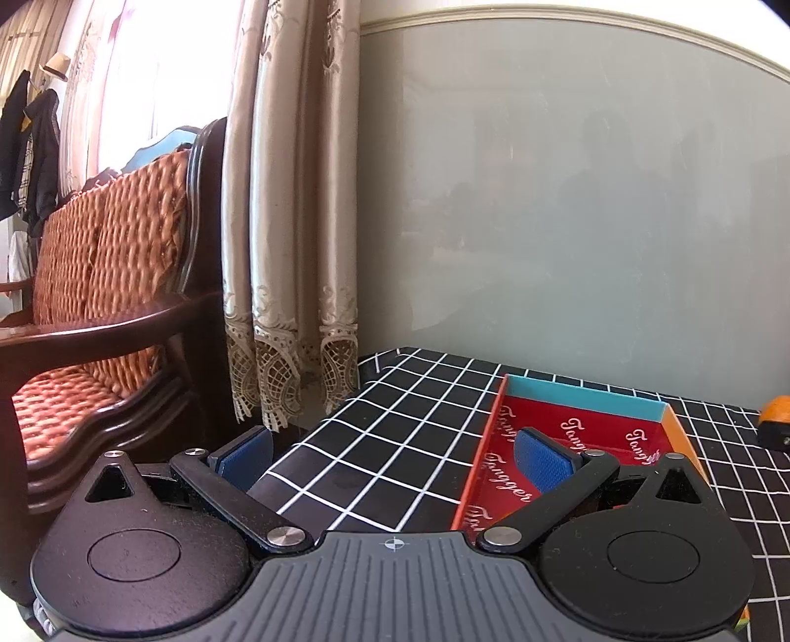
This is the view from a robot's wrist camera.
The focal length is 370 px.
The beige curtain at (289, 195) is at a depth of 464 mm.
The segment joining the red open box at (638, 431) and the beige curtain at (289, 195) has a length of 502 mm.
